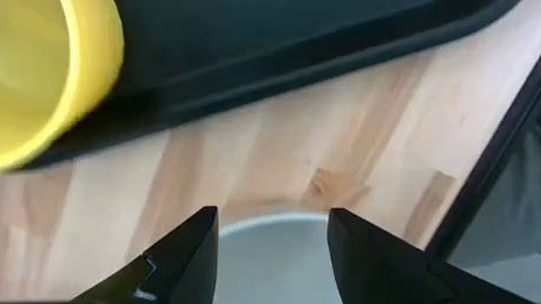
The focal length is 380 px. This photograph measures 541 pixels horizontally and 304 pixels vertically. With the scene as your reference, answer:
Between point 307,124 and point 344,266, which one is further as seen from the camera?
point 307,124

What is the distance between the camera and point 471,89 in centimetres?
25.0

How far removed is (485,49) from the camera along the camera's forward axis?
245mm

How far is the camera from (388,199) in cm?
26.1

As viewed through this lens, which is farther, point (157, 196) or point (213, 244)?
point (157, 196)

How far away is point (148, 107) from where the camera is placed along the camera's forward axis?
202 millimetres

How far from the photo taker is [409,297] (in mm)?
67

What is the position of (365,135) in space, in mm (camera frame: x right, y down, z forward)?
(60, -10, 245)

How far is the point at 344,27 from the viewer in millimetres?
228

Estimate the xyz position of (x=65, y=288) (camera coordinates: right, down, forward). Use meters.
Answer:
(-0.135, 0.090, 0.236)

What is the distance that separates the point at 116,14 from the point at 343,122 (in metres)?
0.145

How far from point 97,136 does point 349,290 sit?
15.5 centimetres

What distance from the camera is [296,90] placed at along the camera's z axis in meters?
0.228

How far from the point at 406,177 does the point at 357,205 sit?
3.7 cm

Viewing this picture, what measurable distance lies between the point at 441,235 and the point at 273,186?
12.9cm

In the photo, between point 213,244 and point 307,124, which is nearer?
point 213,244

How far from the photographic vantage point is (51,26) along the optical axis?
189 millimetres
